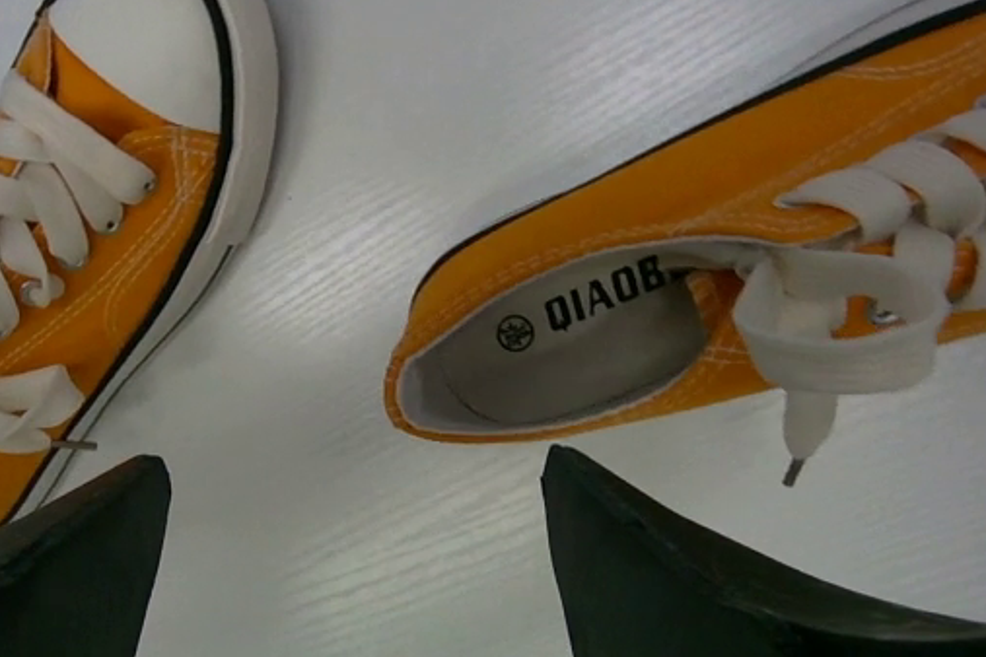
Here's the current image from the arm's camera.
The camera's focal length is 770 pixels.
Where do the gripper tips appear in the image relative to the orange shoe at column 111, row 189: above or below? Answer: The gripper tips appear below the orange shoe at column 111, row 189 in the image.
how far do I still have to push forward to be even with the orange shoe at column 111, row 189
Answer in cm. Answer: Estimated 10.1 cm.
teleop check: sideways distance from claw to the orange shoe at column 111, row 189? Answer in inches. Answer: Something like 2.8 in to the left.
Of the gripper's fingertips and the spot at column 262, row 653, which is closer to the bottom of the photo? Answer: The spot at column 262, row 653 is nearer the bottom of the photo than the gripper's fingertips.
